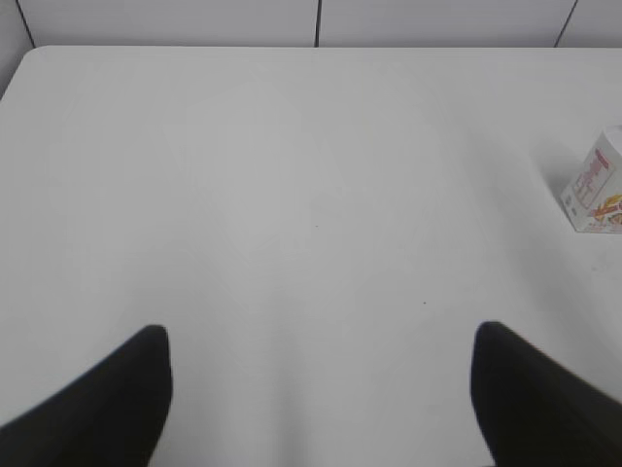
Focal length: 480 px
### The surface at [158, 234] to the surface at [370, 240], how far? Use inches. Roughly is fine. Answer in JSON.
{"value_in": 7}

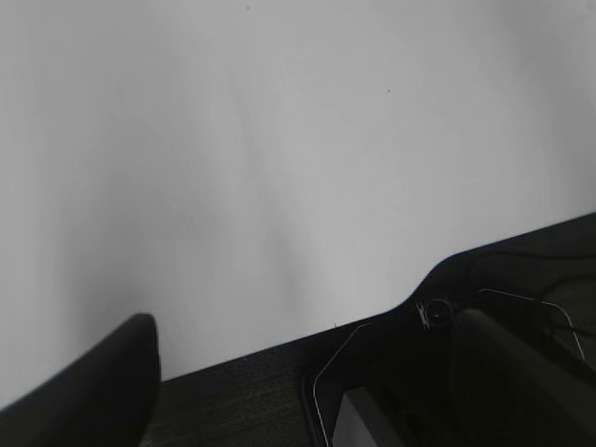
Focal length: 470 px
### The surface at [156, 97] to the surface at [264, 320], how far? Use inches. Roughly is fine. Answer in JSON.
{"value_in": 7}

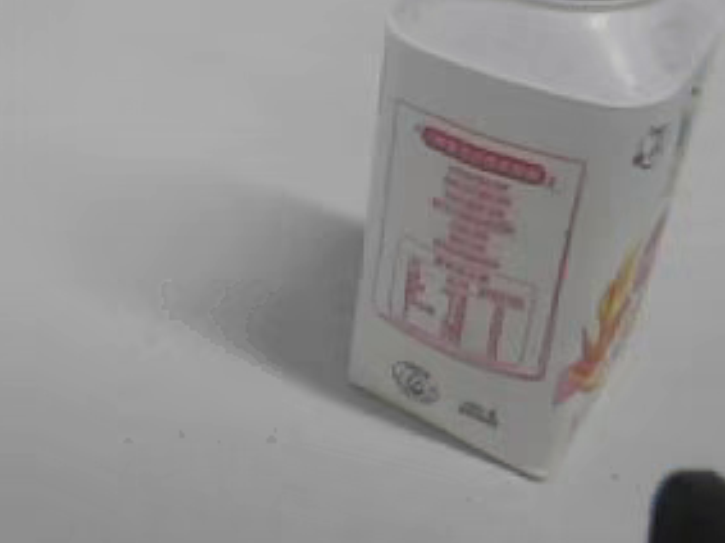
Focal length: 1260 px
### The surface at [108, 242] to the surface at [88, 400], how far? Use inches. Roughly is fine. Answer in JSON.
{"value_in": 2}

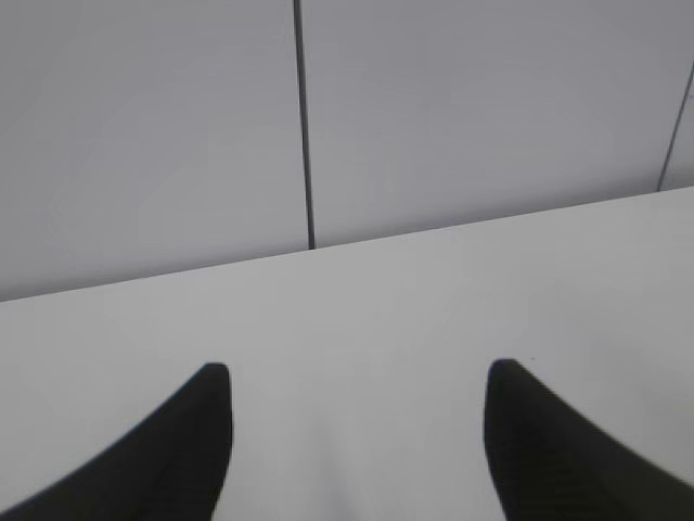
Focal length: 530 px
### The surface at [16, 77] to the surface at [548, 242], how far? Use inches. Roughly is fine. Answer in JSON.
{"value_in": 16}

